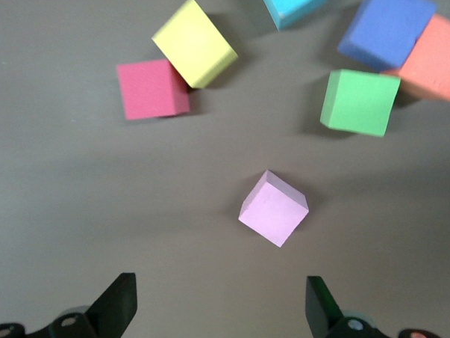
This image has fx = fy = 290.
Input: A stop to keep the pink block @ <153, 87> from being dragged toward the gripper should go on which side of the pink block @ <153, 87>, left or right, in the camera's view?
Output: right
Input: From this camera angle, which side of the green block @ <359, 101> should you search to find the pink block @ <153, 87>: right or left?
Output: left
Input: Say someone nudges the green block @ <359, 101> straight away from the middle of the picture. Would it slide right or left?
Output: right
